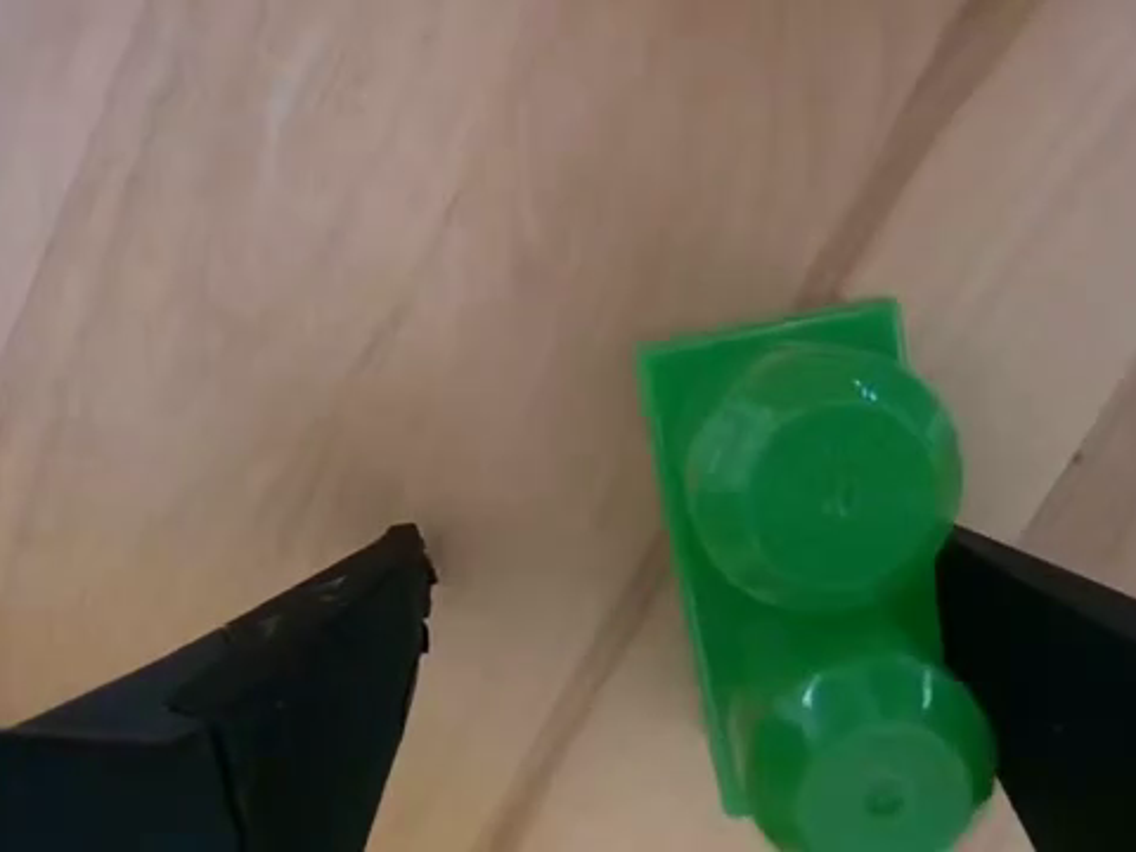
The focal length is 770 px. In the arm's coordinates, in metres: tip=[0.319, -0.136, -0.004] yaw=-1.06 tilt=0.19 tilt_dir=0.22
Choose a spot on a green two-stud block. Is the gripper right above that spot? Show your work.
Green two-stud block: pixel (820, 545)
Going straight down, the gripper lands at: (671, 567)
Error right in the image ≈ 0.010 m
Error up in the image ≈ 0.013 m
Image right, in the arm's axes = (cos(yaw), sin(yaw)) = (cos(-1.06), sin(-1.06)) = (0.489, -0.872)
Image up, in the arm's axes = (-sin(yaw), cos(yaw)) = (0.872, 0.489)
Move = error right · image right + error up · image up = 0.010 · (0.489, -0.872) + 0.013 · (0.872, 0.489) = (0.016, -0.002) m
New position = tip + move = (0.319, -0.136) + (0.016, -0.002) = (0.335, -0.138) m
Length of the move = √(0.016² + (-0.002)²) = 0.016 m
Lined up (within 0.02 m)? 0.016 < 0.02, so yes
